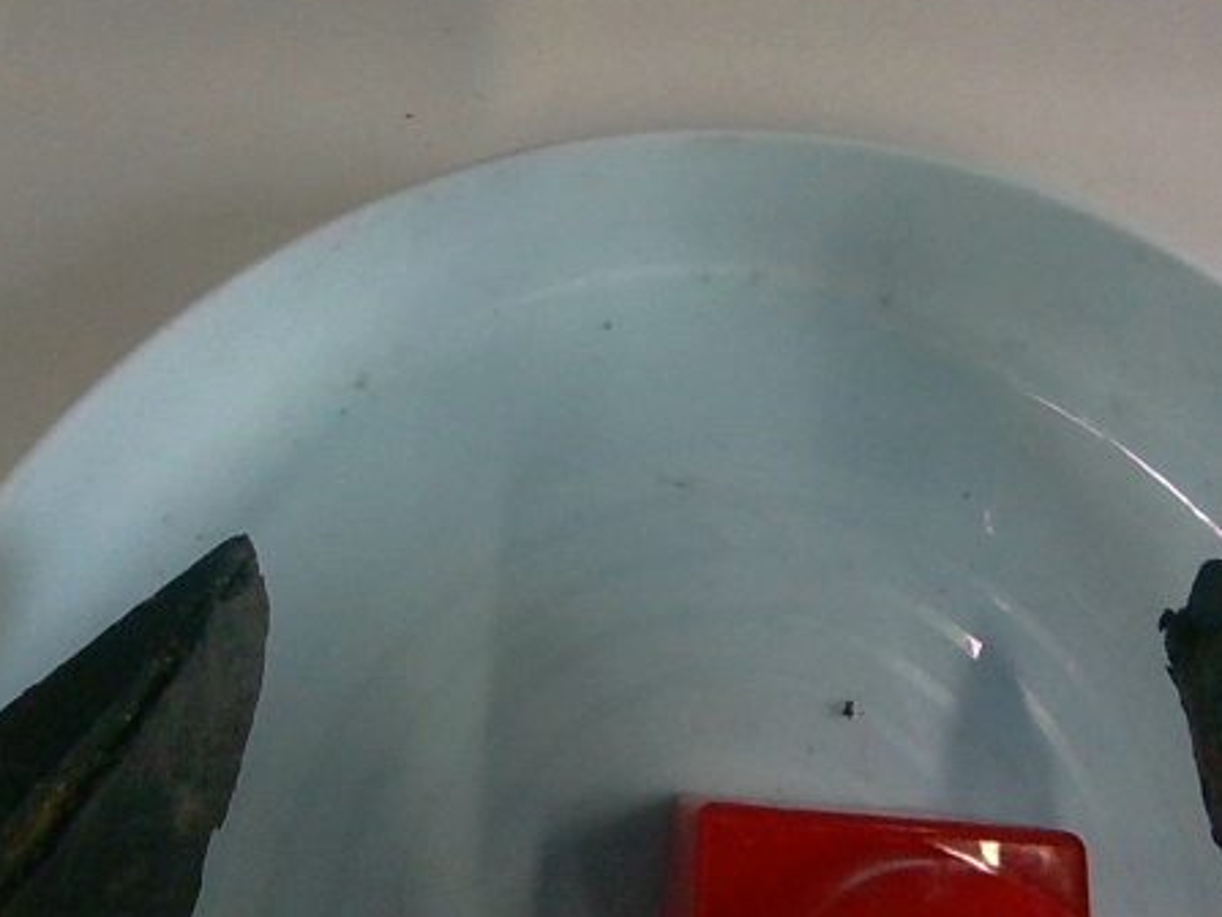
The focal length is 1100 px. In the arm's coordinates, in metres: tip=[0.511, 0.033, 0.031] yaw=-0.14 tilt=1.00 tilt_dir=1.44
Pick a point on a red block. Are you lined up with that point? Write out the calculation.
Red block: at (890, 891)
Going straight down, the gripper lands at: (699, 639)
Error right in the picture ≈ 0.016 m
Error up in the picture ≈ -0.026 m
Picture right, in the arm's axes = (cos(yaw), sin(yaw)) = (cos(-0.14), sin(-0.14)) = (0.990, -0.140)
Picture up, in the arm's axes = (-sin(yaw), cos(yaw)) = (0.140, 0.990)
Move = error right * picture right + error up * picture up = 0.016 * (0.990, -0.140) + (-0.026) * (0.140, 0.990) = (0.012, -0.028) m
New position = tip + move = (0.511, 0.033) + (0.012, -0.028) = (0.523, 0.005) m
Distance to move = sqrt(0.012^2 + (-0.028)^2) = 0.030 m
Lined up (within 0.02 m)? 0.030 >= 0.02, so no
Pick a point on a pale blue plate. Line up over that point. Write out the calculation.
Pale blue plate: at (552, 446)
Going straight down, the gripper lands at: (699, 639)
Error right in the picture ≈ -0.017 m
Error up in the picture ≈ 0.023 m
Picture right, in the arm's axes = (cos(yaw), sin(yaw)) = (cos(-0.14), sin(-0.14)) = (0.990, -0.140)
Picture up, in the arm's axes = (-sin(yaw), cos(yaw)) = (0.140, 0.990)
Move = error right * picture right + error up * picture up = -0.017 * (0.990, -0.140) + 0.023 * (0.140, 0.990) = (-0.014, 0.025) m
New position = tip + move = (0.511, 0.033) + (-0.014, 0.025) = (0.497, 0.058) m
Distance to move = sqrt((-0.014)^2 + 0.025^2) = 0.029 m
Lined up before the move (within 0.02 m)? 0.029 >= 0.02, so no
